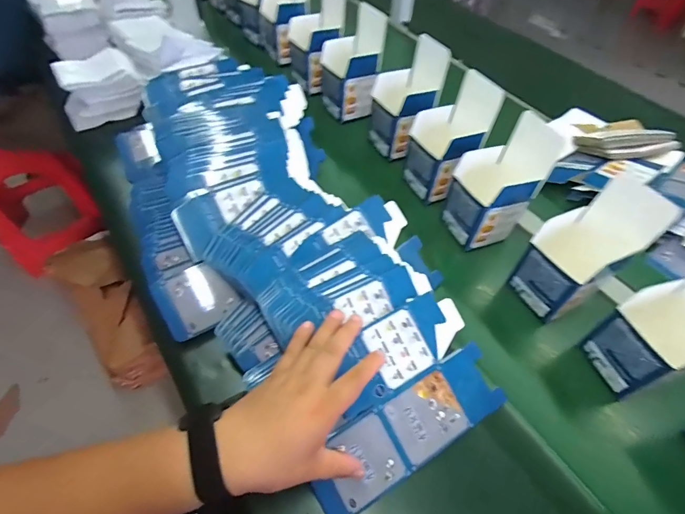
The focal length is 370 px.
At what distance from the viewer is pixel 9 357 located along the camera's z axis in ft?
3.877

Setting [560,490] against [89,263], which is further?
[89,263]

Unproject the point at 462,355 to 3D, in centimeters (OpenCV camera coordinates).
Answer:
(14.3, 11.8, 43.2)

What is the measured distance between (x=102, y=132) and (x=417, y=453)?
2.644 ft

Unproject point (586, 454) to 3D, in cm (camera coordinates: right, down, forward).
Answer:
(33.3, 26.9, 48.3)

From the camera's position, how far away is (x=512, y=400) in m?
0.552

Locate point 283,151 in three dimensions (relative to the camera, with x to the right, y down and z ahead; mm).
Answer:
(-84, -150, 538)

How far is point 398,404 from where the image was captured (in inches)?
15.67

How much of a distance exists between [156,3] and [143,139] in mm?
552

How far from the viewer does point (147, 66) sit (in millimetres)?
789

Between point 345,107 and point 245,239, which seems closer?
point 245,239

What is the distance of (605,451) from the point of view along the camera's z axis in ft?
1.555

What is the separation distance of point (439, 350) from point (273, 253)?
23.1 cm

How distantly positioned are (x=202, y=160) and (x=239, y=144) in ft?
0.176

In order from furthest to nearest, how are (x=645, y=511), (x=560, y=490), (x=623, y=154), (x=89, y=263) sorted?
(x=89, y=263), (x=623, y=154), (x=645, y=511), (x=560, y=490)

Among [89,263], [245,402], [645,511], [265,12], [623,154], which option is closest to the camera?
[245,402]

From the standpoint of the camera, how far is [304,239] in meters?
0.466

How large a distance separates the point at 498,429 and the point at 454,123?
0.481m

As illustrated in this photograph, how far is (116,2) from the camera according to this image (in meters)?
0.860

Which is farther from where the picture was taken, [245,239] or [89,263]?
[89,263]

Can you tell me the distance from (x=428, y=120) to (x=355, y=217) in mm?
244

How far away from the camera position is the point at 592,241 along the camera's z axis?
0.477 meters

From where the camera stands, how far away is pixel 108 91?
2.321 ft
